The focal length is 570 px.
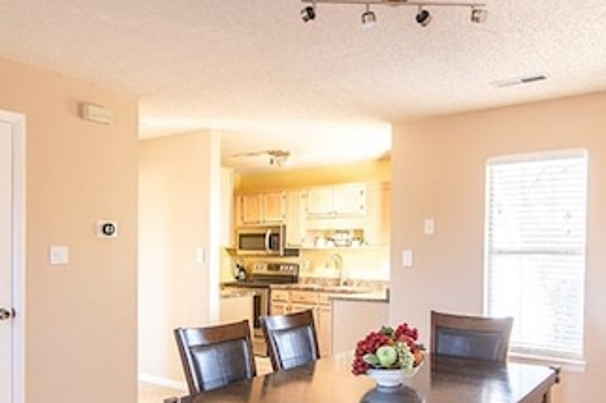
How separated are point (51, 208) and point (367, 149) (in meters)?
3.43

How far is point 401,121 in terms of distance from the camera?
462 centimetres

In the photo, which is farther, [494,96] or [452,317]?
[494,96]

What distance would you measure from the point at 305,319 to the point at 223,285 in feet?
14.2

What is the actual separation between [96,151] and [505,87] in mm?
2650

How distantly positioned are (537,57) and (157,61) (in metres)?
2.08

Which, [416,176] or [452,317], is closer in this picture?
[452,317]

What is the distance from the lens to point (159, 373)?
5.12m

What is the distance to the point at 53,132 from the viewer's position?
11.5ft

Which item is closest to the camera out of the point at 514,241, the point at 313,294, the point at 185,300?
the point at 514,241

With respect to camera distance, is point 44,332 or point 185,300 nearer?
point 44,332

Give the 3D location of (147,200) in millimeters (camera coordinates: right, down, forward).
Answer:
(-1468, 9, 5391)

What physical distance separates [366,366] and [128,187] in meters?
2.41

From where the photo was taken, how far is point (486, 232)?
419cm

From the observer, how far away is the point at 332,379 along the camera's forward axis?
2.33m

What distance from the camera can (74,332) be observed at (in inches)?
138

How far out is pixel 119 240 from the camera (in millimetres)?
3857

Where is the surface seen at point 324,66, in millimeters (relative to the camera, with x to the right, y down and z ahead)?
(122, -751, 3350)

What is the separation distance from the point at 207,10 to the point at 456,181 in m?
2.44

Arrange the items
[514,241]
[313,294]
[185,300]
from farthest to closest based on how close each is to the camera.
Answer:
[313,294]
[185,300]
[514,241]

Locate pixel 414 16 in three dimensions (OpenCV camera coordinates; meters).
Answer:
(0.50, -0.82, 2.67)

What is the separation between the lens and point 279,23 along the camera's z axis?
276 centimetres

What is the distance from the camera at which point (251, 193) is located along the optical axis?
302 inches
